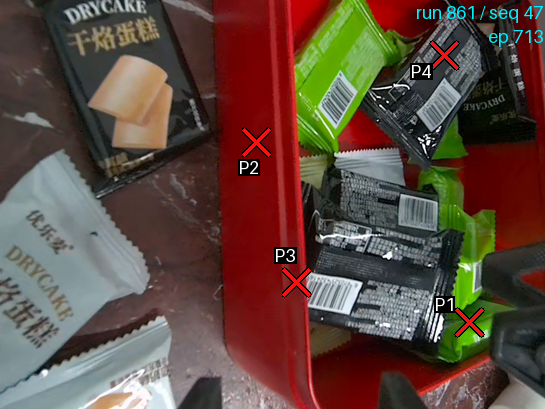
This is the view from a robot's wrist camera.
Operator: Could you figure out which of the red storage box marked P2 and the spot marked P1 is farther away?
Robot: the spot marked P1
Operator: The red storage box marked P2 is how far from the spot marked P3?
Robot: roughly 1.9 in
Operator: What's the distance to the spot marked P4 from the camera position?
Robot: roughly 8.0 in
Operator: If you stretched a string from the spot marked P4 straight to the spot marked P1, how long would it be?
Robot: roughly 5.3 in
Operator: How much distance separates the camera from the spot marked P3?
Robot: roughly 4.9 in
